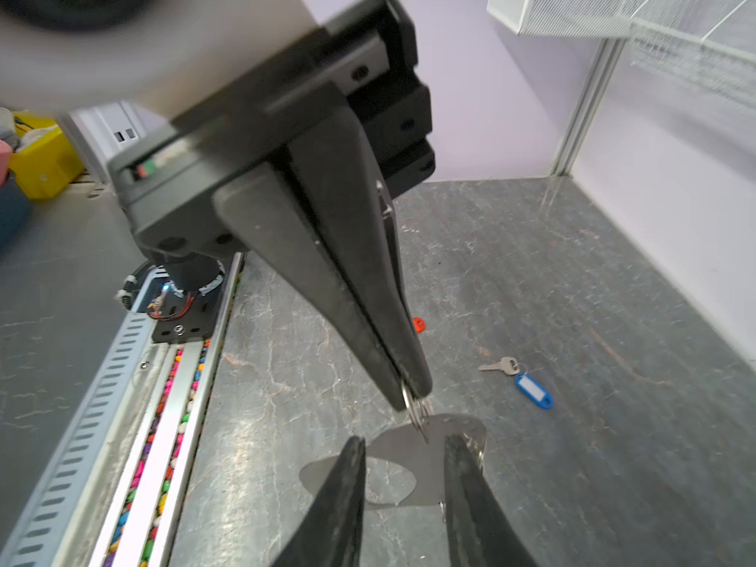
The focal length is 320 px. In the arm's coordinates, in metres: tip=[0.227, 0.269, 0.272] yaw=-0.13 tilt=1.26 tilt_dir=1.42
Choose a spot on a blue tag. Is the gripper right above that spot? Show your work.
Blue tag: at (534, 390)
Going straight down, the gripper lands at: (382, 560)
Error right in the picture ≈ 0.181 m
Error up in the picture ≈ 0.148 m
Picture right, in the arm's axes = (cos(yaw), sin(yaw)) = (cos(-0.13), sin(-0.13)) = (0.992, -0.130)
Picture up, in the arm's axes = (-sin(yaw), cos(yaw)) = (0.130, 0.992)
Move = error right * picture right + error up * picture up = 0.181 * (0.992, -0.130) + 0.148 * (0.130, 0.992) = (0.199, 0.123) m
Goal = tip + move = (0.227, 0.269) + (0.199, 0.123) = (0.426, 0.392) m
Length of the move = sqrt(0.199^2 + 0.123^2) = 0.234 m
Lined up (within 0.02 m)? 0.234 >= 0.02, so no
